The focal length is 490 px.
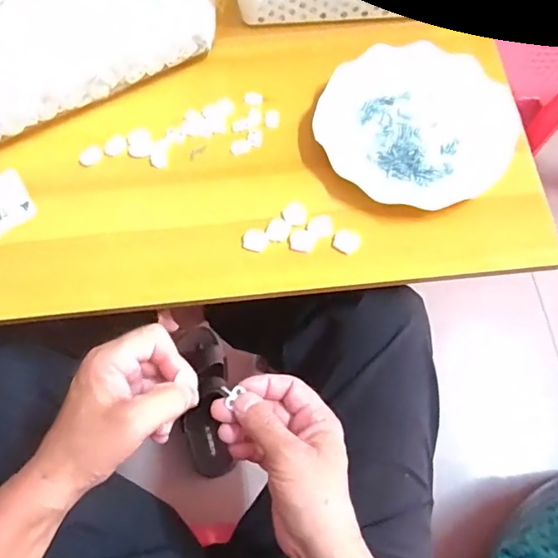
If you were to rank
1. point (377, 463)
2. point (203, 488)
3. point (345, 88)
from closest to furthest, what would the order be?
1. point (377, 463)
2. point (345, 88)
3. point (203, 488)

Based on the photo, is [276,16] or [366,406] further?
[276,16]

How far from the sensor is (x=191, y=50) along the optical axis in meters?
0.503

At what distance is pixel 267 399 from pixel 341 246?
0.154 m

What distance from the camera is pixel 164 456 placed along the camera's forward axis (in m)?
0.831

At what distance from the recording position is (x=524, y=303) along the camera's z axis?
1025mm

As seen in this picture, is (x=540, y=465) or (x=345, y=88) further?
(x=540, y=465)

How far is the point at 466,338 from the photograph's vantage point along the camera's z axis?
112.0 cm

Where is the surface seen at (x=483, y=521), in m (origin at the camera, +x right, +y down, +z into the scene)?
(0.339, 0.402, 0.806)

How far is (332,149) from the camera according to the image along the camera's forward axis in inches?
18.35

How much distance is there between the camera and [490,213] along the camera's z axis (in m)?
0.439

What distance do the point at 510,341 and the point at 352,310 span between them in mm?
715

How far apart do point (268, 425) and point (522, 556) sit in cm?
47.1

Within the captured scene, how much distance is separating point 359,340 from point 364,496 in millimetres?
135

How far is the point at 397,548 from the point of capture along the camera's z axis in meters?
0.413

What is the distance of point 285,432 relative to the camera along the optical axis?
34.0cm

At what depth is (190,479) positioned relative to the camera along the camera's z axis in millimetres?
834

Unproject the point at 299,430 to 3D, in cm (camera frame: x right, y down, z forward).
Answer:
(1.5, 11.4, 36.6)

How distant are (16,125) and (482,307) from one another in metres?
0.968

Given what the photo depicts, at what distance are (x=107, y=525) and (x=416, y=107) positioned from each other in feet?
1.681

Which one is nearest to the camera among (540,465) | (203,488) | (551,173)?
(203,488)

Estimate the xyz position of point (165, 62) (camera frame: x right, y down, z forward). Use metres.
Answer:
(-0.117, -0.224, 0.502)
